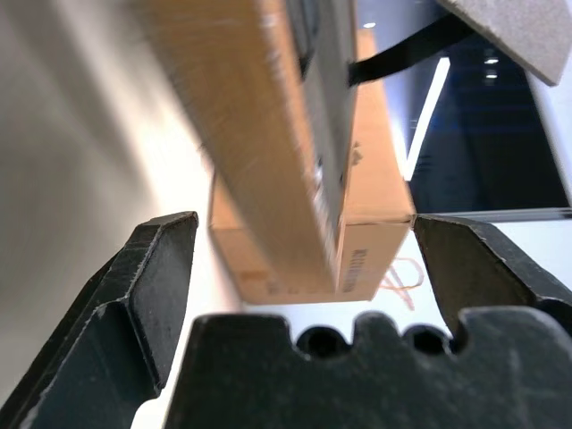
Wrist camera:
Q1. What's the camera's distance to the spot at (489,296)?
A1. 0.070 m

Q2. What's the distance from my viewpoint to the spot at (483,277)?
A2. 0.072 m

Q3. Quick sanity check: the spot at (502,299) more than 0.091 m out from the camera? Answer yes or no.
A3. no

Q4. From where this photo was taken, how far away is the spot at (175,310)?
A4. 0.082 m

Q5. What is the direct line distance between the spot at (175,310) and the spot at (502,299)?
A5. 0.069 m

